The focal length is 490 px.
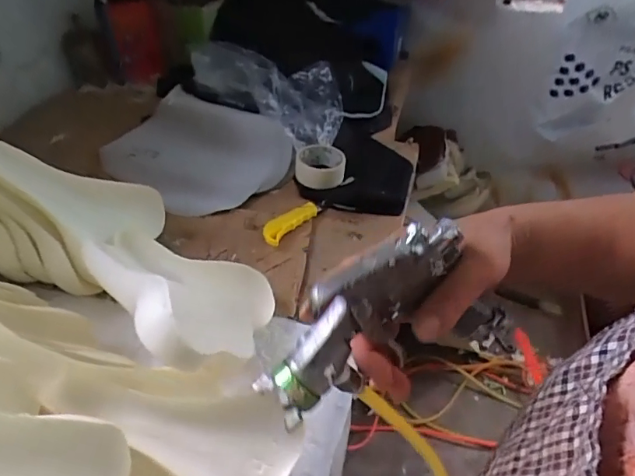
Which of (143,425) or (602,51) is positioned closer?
(143,425)

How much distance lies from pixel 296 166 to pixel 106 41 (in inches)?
22.79

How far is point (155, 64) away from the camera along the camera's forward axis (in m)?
1.120

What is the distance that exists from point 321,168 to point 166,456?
0.566 m

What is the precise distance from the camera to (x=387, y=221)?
852mm

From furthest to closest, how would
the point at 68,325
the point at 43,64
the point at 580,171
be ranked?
the point at 580,171, the point at 43,64, the point at 68,325

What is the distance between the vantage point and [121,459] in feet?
1.390

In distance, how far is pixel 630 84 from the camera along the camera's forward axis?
1243 mm

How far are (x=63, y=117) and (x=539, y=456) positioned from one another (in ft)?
3.512

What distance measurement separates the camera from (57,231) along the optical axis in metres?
0.661

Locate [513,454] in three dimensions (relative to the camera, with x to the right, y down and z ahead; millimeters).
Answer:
(105, 116, 261)

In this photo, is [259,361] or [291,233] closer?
[259,361]

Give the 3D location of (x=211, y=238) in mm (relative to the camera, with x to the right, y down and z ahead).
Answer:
(-171, 1, 789)

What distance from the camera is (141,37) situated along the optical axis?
3.493ft

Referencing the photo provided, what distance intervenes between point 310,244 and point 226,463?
37.2 centimetres

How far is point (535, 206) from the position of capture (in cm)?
34.7

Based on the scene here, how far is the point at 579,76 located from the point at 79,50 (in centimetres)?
120.3

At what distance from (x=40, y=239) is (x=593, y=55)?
1.232m

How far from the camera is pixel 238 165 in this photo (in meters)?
1.005

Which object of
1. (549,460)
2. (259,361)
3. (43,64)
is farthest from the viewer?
(43,64)

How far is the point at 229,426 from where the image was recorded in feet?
1.758

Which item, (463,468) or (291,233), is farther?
(463,468)

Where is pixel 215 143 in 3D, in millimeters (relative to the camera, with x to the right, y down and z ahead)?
(-207, -191, 988)
